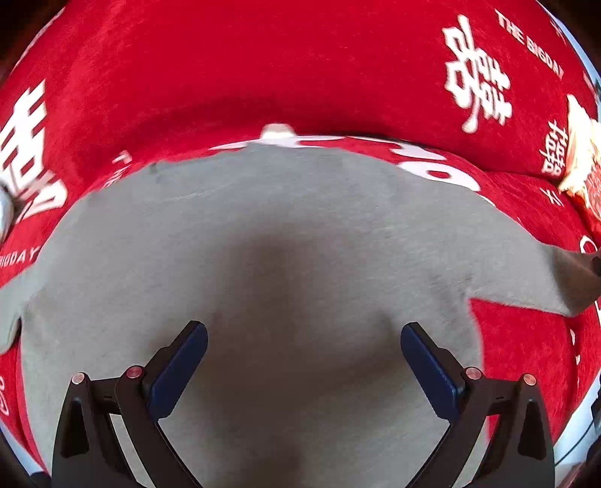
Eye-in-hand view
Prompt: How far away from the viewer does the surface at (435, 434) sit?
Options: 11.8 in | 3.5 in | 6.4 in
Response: 3.5 in

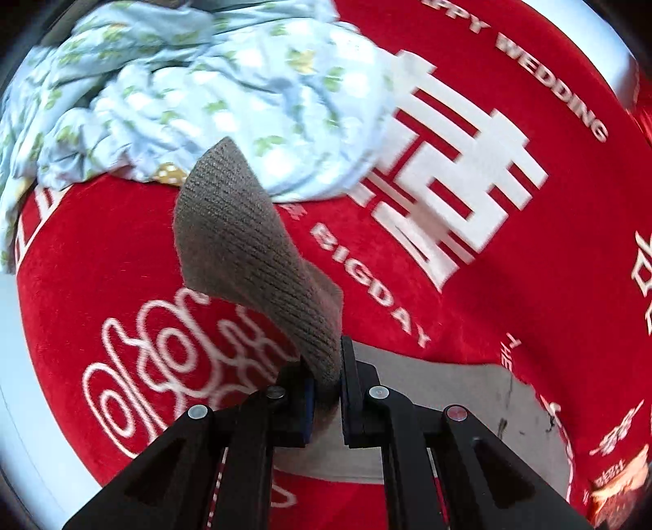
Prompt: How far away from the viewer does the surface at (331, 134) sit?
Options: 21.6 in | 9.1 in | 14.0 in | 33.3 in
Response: 9.1 in

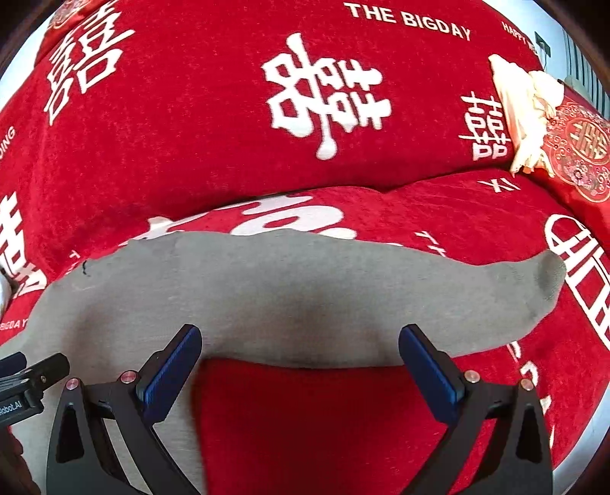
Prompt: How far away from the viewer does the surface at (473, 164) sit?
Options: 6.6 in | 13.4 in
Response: 13.4 in

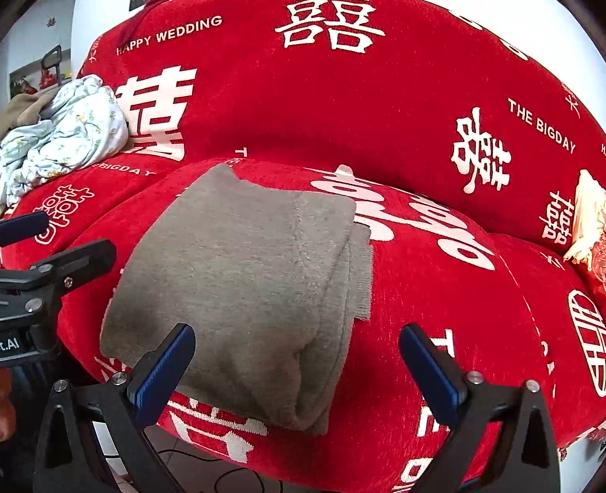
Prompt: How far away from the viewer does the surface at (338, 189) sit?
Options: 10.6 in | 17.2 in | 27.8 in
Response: 17.2 in

